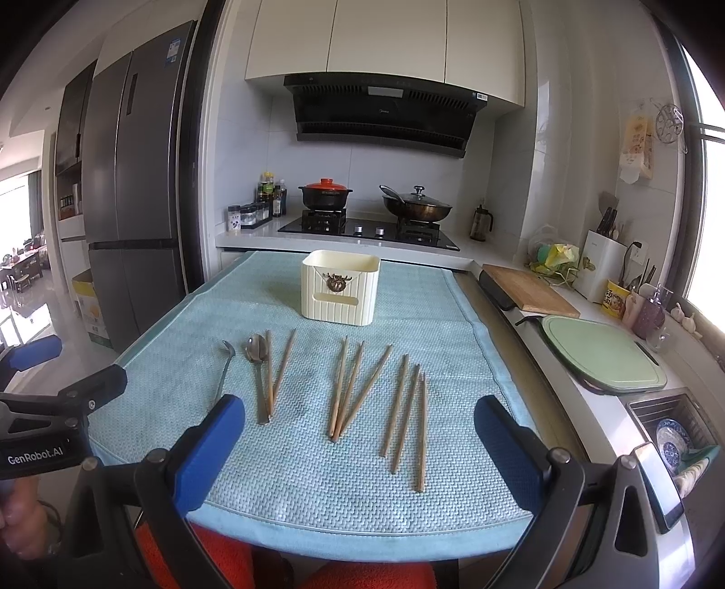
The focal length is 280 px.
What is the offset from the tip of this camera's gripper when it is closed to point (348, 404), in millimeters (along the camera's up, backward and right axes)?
(-101, -276, -16)

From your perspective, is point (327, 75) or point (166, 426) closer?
point (166, 426)

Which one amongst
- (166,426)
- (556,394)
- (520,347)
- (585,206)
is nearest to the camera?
(166,426)

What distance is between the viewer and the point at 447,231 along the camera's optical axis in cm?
145.7

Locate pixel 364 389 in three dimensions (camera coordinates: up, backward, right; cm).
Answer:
(-12.2, -43.9, 0.9)

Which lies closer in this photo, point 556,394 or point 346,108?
point 556,394

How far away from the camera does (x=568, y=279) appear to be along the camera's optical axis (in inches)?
33.24

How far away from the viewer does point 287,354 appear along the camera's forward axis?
0.495m

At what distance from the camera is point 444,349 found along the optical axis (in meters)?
0.560

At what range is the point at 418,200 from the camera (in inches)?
43.30

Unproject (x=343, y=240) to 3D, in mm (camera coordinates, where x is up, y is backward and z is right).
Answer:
(272, -1019, -56)

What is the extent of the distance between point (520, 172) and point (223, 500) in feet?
4.612

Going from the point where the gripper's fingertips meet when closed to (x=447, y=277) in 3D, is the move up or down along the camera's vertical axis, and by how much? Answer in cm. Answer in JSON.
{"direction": "up", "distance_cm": 16.0}

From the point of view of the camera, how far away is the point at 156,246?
38.86 inches

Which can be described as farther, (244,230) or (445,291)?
(244,230)

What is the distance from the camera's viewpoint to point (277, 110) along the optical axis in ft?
4.037

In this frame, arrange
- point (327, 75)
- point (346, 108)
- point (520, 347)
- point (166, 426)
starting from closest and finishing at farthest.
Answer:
point (166, 426) < point (520, 347) < point (327, 75) < point (346, 108)

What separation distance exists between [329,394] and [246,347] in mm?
201

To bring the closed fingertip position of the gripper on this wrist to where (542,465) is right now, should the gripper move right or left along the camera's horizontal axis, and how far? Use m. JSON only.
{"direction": "right", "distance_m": 0.054}

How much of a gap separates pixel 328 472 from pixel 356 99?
1414 mm

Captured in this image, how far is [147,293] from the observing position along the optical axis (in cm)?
110.3

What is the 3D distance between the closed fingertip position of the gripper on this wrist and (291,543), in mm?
242

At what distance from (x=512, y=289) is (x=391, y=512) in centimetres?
64.1

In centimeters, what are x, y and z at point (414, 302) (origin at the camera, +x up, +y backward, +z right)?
(3.0, -74.8, 15.4)

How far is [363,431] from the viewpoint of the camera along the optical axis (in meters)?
0.364

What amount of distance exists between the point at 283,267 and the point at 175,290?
0.617 m

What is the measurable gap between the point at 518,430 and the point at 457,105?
1408 millimetres
